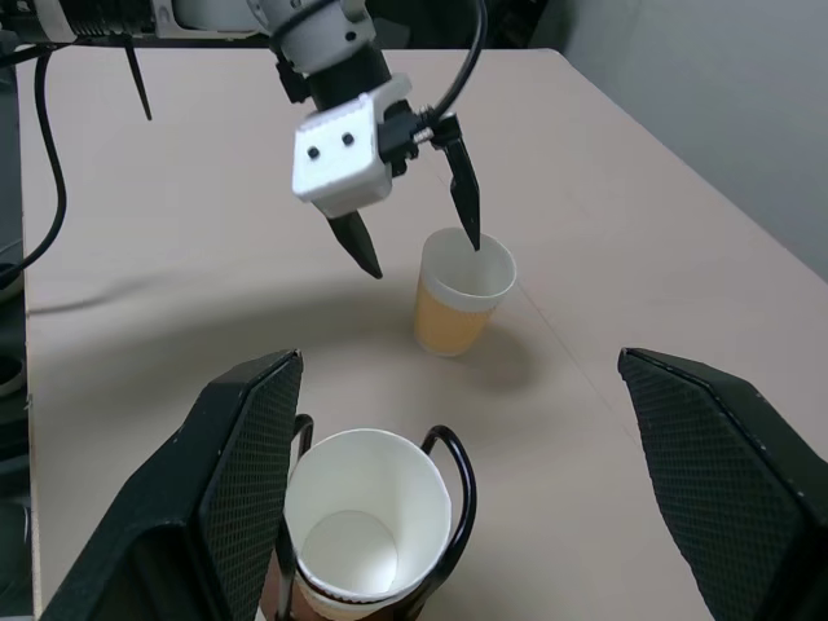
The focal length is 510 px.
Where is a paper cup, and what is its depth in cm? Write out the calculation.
Position in the image: (441, 320)
Opposite edges: (417, 287), (501, 299)
Size in the image = sqrt((501 - 417)^2 + (299 - 287)^2) = 85 px
Physical size: about 6.2 cm
Distance from the camera = focal length * physical size / size in the image = 510 * 6.2 / 85 = 37.2 cm
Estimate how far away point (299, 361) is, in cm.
10.2
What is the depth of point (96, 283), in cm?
40.1
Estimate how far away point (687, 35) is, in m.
0.856
